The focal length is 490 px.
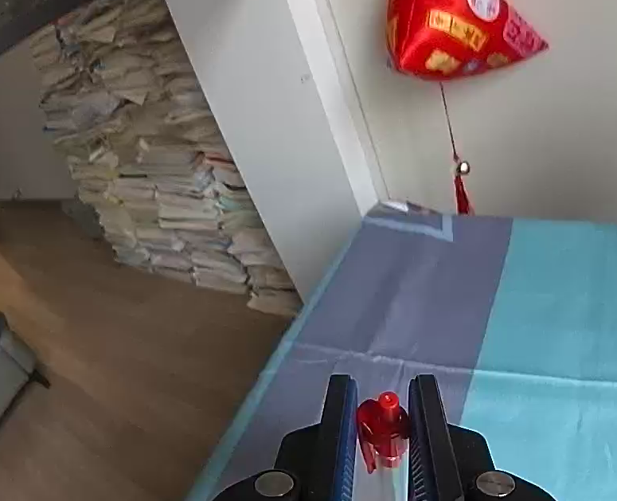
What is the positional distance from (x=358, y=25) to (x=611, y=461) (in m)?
0.61

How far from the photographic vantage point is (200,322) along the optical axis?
1.36m

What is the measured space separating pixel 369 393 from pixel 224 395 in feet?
2.68

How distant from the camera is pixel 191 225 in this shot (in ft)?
4.24

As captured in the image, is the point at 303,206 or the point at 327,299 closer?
the point at 327,299

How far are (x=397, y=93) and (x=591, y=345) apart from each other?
0.48 metres

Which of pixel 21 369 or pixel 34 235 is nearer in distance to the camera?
pixel 21 369

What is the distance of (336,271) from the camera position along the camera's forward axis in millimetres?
504

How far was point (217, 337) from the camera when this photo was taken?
1281 millimetres

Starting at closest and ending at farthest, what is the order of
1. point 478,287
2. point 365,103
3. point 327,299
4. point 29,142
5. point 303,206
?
1. point 478,287
2. point 327,299
3. point 365,103
4. point 303,206
5. point 29,142

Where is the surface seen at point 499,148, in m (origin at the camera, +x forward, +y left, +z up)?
(0.651, -0.269, 0.148)

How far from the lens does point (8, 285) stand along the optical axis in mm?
2062

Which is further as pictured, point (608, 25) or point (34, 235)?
point (34, 235)

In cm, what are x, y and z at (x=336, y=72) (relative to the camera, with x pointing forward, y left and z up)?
(70.3, -3.6, 26.6)

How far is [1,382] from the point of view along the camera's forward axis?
1.23m

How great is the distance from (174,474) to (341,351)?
2.549ft

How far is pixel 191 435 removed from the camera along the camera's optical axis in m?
1.06

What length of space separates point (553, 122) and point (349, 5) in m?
0.32

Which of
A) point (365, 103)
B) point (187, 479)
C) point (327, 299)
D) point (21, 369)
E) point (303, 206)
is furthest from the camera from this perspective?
point (21, 369)

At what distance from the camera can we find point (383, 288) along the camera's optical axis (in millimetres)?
459

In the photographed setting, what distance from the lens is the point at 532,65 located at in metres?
0.54

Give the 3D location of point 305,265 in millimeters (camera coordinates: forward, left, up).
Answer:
(995, 7, -31)

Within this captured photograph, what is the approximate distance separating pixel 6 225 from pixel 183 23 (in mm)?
2717
